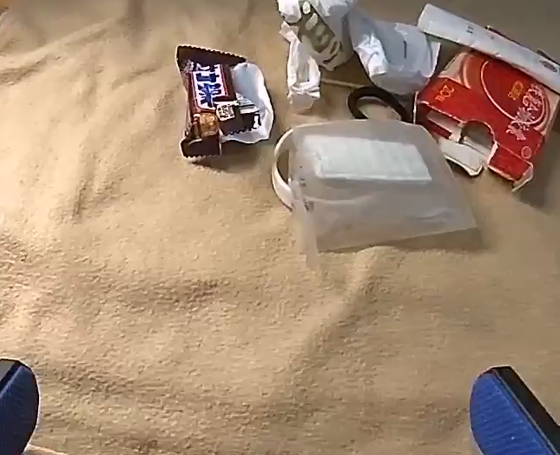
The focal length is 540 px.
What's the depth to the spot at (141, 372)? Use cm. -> 20.8 cm
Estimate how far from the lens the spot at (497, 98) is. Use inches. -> 12.8 in
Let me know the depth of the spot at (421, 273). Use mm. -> 255 mm
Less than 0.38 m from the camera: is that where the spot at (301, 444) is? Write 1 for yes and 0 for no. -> 1
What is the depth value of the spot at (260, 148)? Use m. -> 0.290 m
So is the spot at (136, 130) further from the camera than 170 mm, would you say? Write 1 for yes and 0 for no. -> 1
